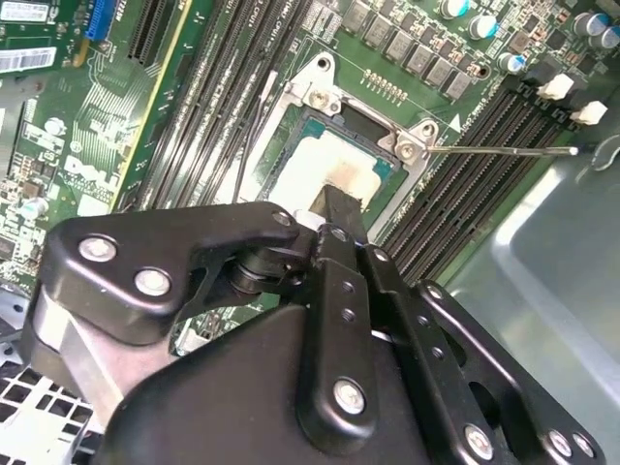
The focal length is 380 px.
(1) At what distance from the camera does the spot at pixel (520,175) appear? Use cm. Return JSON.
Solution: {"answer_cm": 18.7}
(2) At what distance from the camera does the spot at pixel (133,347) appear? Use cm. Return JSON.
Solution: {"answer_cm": 6.6}
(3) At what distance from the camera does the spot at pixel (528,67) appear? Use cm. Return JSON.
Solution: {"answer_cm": 16.6}
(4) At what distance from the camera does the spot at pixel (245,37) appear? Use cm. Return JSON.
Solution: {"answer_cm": 15.9}
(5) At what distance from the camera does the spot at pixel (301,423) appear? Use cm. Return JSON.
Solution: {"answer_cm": 6.0}
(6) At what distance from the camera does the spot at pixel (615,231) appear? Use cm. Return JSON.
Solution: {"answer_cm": 15.0}
